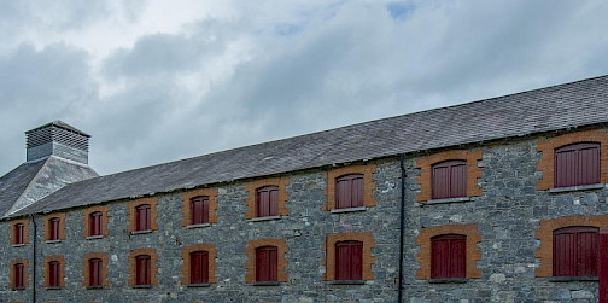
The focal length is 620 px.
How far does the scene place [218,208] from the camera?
23023mm

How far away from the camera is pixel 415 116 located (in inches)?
914

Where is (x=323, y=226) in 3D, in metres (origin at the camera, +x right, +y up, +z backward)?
(0.59, -2.49, -20.31)

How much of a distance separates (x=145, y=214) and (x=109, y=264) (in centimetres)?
309

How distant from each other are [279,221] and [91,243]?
10.8 meters

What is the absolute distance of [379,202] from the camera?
63.7ft

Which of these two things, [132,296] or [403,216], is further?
[132,296]

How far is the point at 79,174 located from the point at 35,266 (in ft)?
35.8

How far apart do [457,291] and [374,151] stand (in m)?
5.25

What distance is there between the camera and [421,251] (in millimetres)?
18430

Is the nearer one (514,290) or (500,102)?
(514,290)

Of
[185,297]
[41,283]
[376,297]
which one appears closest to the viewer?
[376,297]

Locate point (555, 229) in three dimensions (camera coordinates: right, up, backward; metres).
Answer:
(6.45, -2.09, -16.77)

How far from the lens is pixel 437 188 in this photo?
18.7 metres

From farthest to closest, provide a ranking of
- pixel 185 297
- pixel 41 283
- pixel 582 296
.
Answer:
1. pixel 41 283
2. pixel 185 297
3. pixel 582 296

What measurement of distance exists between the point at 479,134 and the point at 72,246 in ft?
62.8

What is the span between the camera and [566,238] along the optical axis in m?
16.7

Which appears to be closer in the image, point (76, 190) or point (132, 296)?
point (132, 296)

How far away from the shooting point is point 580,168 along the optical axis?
16865 millimetres

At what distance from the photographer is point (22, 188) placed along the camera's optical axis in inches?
1360

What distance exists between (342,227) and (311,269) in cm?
179

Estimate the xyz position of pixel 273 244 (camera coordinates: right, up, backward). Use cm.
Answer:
(-113, -327, -2134)

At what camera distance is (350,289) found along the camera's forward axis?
63.9ft
